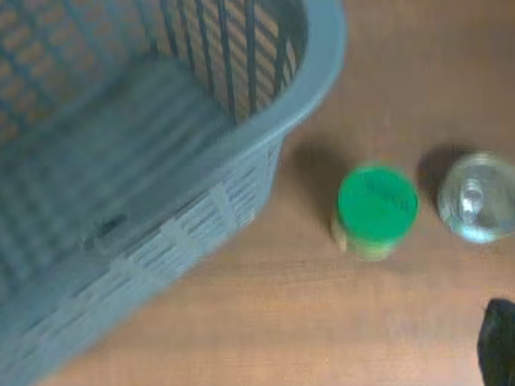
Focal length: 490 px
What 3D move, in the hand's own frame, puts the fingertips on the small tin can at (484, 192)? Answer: Right: 0.232 m; down: 0.154 m; forward: 0.320 m
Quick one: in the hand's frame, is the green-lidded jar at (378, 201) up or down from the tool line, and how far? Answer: Down: 0.138 m
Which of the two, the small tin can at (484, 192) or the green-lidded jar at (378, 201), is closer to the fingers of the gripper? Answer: The green-lidded jar
